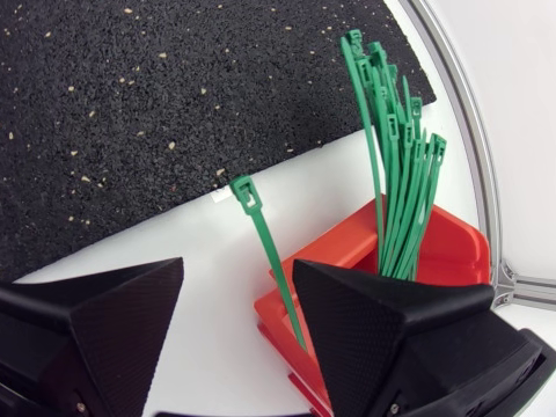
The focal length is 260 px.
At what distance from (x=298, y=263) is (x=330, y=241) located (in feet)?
0.18

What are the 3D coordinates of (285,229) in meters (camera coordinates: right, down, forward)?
(0.006, 0.017, 0.212)

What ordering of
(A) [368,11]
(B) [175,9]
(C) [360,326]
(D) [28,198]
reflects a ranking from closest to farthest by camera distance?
(C) [360,326]
(D) [28,198]
(B) [175,9]
(A) [368,11]

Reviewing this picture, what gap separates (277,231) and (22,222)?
0.647ft

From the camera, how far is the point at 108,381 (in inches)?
1.91

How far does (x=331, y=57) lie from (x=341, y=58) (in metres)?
0.01

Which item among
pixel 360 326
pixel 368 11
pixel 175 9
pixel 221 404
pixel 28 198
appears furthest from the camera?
pixel 368 11

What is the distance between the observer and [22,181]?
117 mm

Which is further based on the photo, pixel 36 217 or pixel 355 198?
pixel 355 198

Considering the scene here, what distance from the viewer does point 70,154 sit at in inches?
5.25

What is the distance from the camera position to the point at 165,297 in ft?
0.30

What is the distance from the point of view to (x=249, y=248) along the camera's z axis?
200mm

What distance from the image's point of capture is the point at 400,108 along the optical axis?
137 millimetres

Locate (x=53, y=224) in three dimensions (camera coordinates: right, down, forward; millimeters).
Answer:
(-149, 13, 130)

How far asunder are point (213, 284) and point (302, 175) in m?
0.11

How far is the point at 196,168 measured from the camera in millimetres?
171

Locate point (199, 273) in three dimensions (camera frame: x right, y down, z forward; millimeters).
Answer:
(-57, 49, 184)

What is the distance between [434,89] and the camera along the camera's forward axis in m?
0.32

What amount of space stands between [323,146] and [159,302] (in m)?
0.18

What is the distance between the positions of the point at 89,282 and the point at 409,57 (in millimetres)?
380

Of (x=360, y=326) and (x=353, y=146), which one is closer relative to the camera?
(x=360, y=326)

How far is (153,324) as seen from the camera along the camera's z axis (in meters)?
0.08
